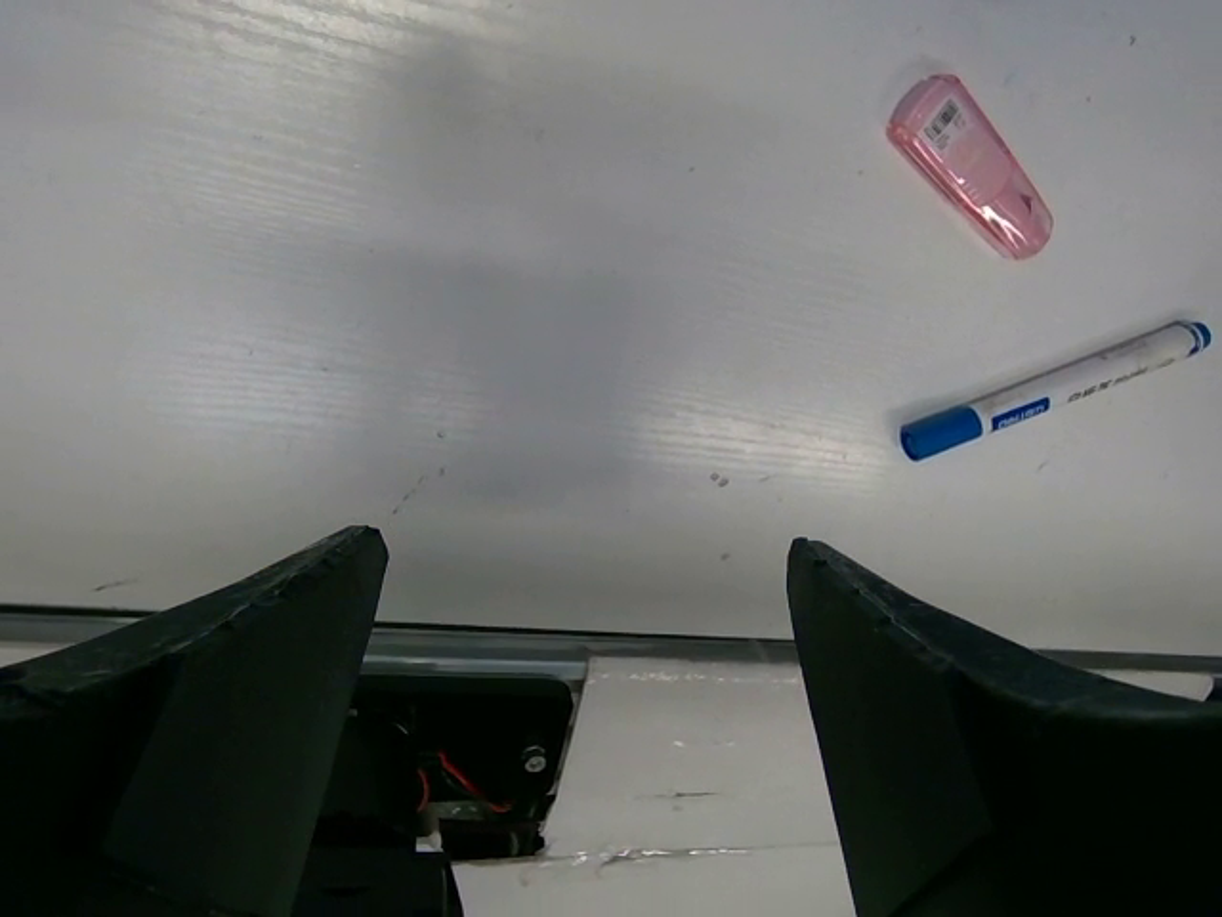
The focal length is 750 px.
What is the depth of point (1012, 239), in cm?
29.1
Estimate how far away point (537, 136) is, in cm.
24.5
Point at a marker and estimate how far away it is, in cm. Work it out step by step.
Position in the image: (1177, 342)
Edges: (904, 446), (1209, 330)
Size in pixels = sqrt((1209 - 904)**2 + (446 - 330)**2) = 326 px
Actual size ~ 14.7 cm
Depth = focal length * actual size / size in pixels = 750 * 14.7 / 326 = 33.8 cm
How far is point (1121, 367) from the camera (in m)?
0.326
